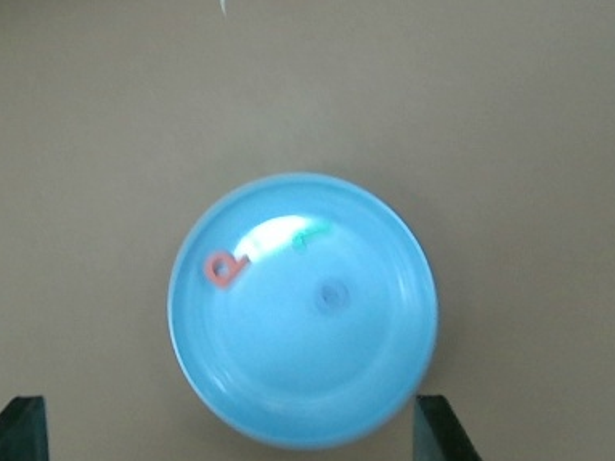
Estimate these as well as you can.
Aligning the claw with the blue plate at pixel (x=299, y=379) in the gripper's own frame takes 3.1 centimeters right and 12.0 centimeters down.
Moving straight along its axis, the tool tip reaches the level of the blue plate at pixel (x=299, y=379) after 29.7 centimeters.
